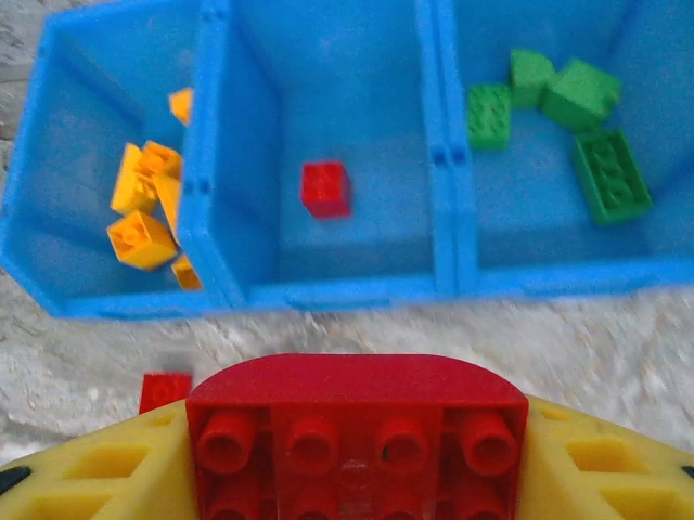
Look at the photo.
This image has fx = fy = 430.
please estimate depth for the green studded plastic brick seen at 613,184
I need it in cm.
Around 29.4 centimeters.

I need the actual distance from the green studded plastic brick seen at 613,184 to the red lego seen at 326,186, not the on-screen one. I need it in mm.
Around 204 millimeters.

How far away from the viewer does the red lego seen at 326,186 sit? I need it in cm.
Around 32.1 centimeters.

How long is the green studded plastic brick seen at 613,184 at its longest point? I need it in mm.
Around 68 millimeters.

